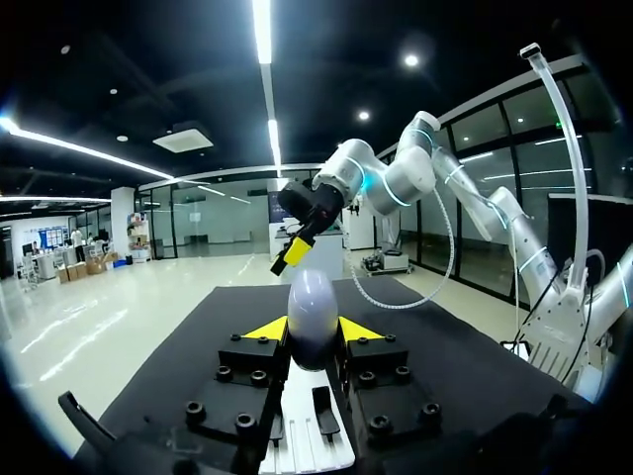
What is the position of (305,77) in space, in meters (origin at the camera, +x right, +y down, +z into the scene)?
(-0.180, -2.028, 2.002)

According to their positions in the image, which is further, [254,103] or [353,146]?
[254,103]

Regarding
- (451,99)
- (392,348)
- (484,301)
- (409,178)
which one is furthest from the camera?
(451,99)

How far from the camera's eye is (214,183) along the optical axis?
4833 mm

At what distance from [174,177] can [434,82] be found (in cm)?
595.9

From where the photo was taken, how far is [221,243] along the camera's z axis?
194.80 inches

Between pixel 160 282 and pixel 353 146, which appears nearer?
pixel 353 146

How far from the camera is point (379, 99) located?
249.6cm

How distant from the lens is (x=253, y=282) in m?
2.87

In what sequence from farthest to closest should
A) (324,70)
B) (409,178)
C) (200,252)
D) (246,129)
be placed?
(200,252) → (246,129) → (324,70) → (409,178)

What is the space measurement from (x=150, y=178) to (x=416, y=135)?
618.2 cm

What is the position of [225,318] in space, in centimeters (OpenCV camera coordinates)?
(-24.7, 20.1, 48.0)

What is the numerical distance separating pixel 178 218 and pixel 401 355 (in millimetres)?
6089

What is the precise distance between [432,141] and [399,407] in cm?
67.7

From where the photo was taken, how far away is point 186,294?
7.568 feet

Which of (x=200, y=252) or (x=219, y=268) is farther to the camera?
(x=200, y=252)

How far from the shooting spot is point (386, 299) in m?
0.57

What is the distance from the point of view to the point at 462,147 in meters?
2.22

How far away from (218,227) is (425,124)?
17.354 feet

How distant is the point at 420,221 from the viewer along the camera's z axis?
344.1cm

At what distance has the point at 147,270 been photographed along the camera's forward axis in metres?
3.47

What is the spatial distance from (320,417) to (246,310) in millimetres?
413

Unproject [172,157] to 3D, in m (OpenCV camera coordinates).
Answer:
(-3.282, -1.859, 3.533)
